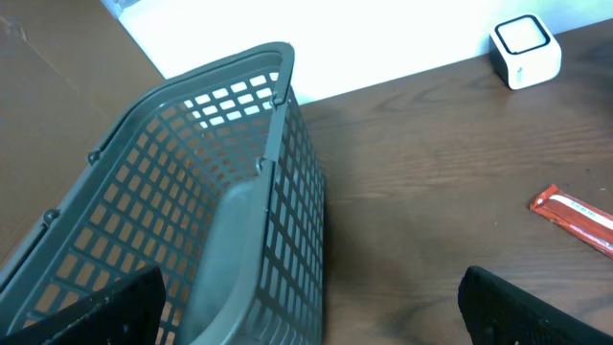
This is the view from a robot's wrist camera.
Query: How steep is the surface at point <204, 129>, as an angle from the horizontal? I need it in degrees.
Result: approximately 88 deg
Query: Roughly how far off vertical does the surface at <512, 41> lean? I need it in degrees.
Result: approximately 72 deg
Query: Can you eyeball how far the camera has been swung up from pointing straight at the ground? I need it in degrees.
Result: approximately 47 deg
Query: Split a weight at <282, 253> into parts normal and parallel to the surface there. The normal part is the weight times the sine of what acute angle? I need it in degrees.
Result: approximately 8 deg
